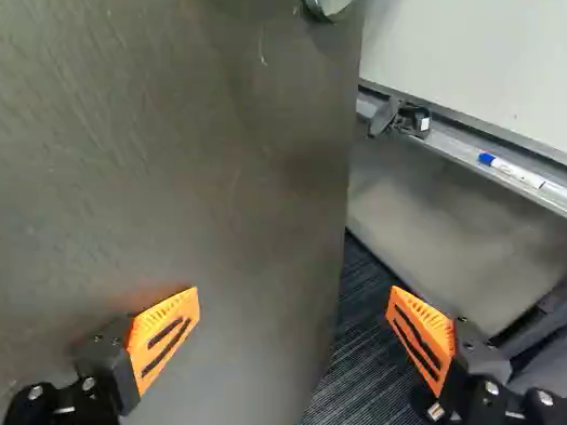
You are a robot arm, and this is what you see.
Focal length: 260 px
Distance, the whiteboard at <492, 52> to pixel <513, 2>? 7.4 cm.
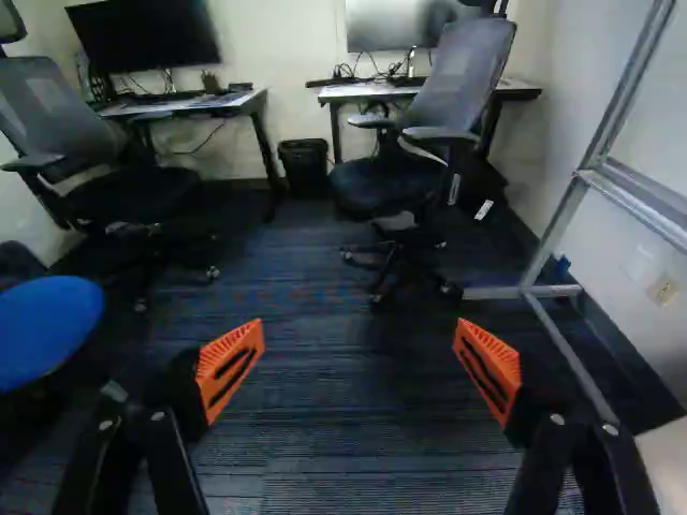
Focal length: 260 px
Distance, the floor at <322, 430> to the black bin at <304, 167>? 175.5 cm.
